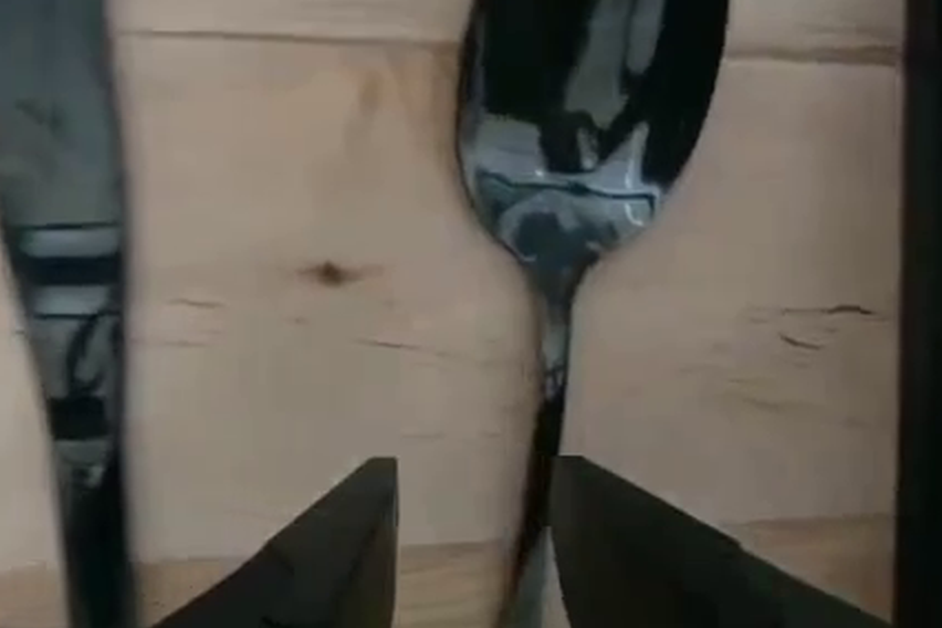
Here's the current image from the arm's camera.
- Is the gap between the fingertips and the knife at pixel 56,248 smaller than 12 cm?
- yes
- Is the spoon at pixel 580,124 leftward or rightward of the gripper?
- right
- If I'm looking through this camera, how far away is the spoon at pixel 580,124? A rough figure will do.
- roughly 12 cm
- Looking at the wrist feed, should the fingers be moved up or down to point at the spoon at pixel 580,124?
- up
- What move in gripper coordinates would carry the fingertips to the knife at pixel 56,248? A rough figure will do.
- 7 cm left / 3 cm up / 2 cm forward
